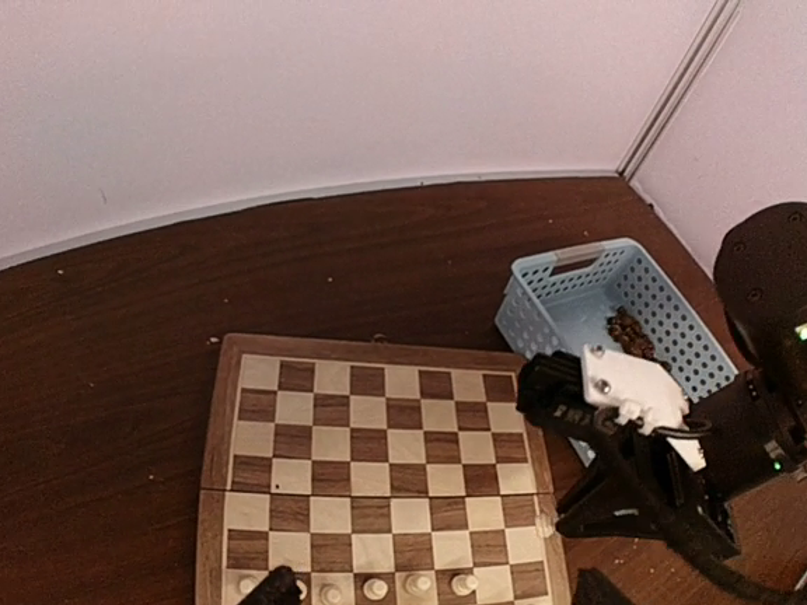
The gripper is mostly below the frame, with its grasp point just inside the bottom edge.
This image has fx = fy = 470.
Query: Distance between end-effector fingertips and the board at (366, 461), in centimetres? Reply in plain English.
Result: Roughly 27.7 centimeters.
